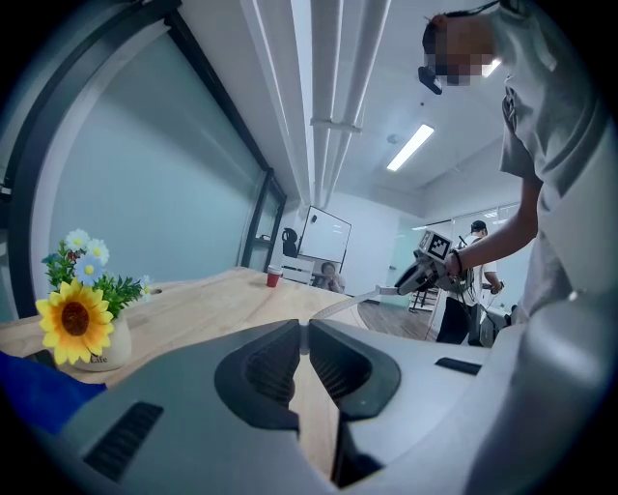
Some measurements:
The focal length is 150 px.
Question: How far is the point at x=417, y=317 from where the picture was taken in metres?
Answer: 3.00 m.

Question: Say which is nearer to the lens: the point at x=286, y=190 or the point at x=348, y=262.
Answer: The point at x=286, y=190.

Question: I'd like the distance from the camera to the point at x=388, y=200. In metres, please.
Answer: 3.38 m.

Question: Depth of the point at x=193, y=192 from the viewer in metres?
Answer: 0.74 m.

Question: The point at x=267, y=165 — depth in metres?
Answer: 1.50 m.

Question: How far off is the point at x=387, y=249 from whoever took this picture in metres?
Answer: 3.38 m.

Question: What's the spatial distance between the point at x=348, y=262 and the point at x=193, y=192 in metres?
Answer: 3.21 m.

